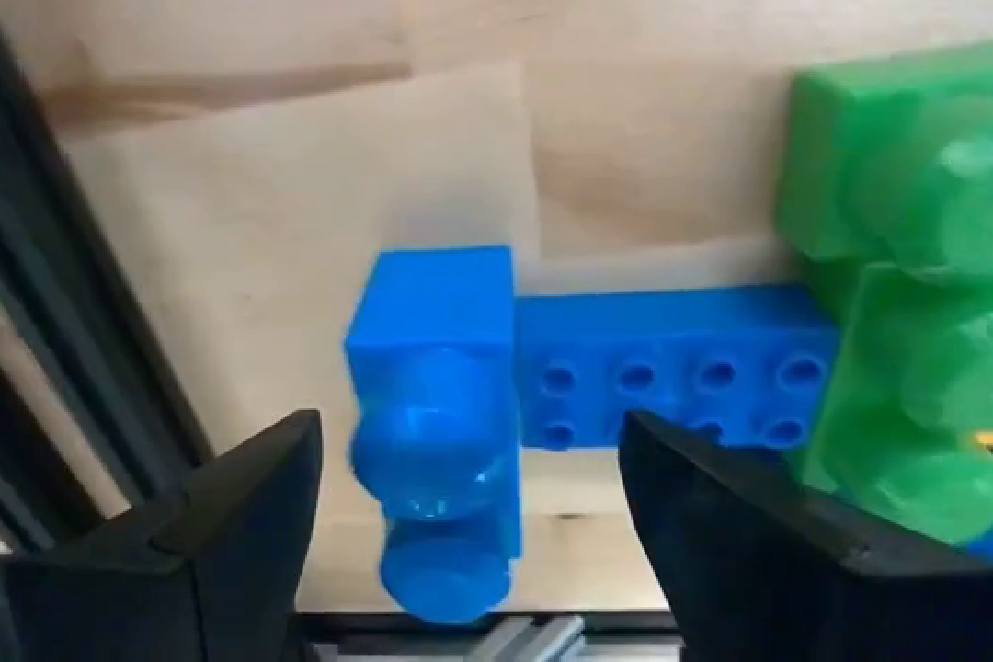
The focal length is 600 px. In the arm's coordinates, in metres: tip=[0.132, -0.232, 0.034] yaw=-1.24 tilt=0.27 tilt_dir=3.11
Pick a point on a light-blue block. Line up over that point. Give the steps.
Light-blue block: pixel (429, 339)
Spot straight below the gripper: (478, 440)
Offset right in the image: about -0.009 m
Offset up in the image: about 0.019 m
Image right, in the arm's axes = (cos(yaw), sin(yaw)) = (cos(-1.24), sin(-1.24)) = (0.325, -0.946)
Image up, in the arm's axes = (-sin(yaw), cos(yaw)) = (0.946, 0.325)
Move = offset right * image right + offset up * image up = -0.009 * (0.325, -0.946) + 0.019 * (0.946, 0.325) = (0.015, 0.015) m
Target = tip + move = (0.132, -0.232) + (0.015, 0.015) = (0.147, -0.217) m
Length of the move = sqrt(0.015^2 + 0.015^2) = 0.021 m
Lined up to begin with (within 0.02 m)? 0.021 >= 0.02, so no
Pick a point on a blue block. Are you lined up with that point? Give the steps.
Blue block: pixel (710, 357)
Spot straight below the gripper: (478, 440)
Offset right in the image: about 0.047 m
Offset up in the image: about 0.006 m
Image right, in the arm's axes = (cos(yaw), sin(yaw)) = (cos(-1.24), sin(-1.24)) = (0.325, -0.946)
Image up, in the arm's axes = (-sin(yaw), cos(yaw)) = (0.946, 0.325)
Move = offset right * image right + offset up * image up = 0.047 * (0.325, -0.946) + 0.006 * (0.946, 0.325) = (0.021, -0.043) m
Target = tip + move = (0.132, -0.232) + (0.021, -0.043) = (0.153, -0.275) m
Length of the move = sqrt(0.021^2 + (-0.043)^2) = 0.048 m
Lined up (within 0.02 m)? 0.048 >= 0.02, so no
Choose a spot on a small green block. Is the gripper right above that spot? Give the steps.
Small green block: pixel (894, 164)
Spot straight below the gripper: (478, 440)
Offset right in the image: about 0.063 m
Offset up in the image: about 0.047 m
Image right, in the arm's axes = (cos(yaw), sin(yaw)) = (cos(-1.24), sin(-1.24)) = (0.325, -0.946)
Image up, in the arm's axes = (-sin(yaw), cos(yaw)) = (0.946, 0.325)
Move = offset right * image right + offset up * image up = 0.063 * (0.325, -0.946) + 0.047 * (0.946, 0.325) = (0.065, -0.044) m
Target = tip + move = (0.132, -0.232) + (0.065, -0.044) = (0.197, -0.276) m
Length of the move = sqrt(0.065^2 + (-0.044)^2) = 0.078 m
Lined up (within 0.02 m)? 0.078 >= 0.02, so no
